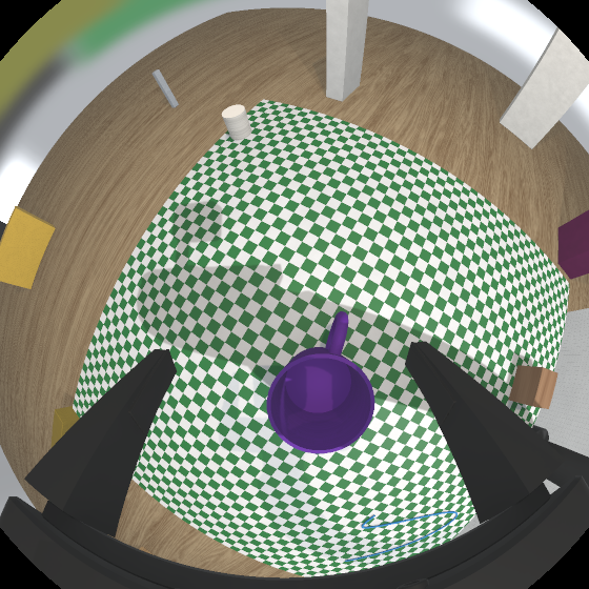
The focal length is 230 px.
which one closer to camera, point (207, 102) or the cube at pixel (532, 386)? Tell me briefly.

That would be the cube at pixel (532, 386).

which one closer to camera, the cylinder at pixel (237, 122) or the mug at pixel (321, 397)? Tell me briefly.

That would be the mug.

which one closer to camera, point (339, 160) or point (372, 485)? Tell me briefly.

That would be point (372, 485).

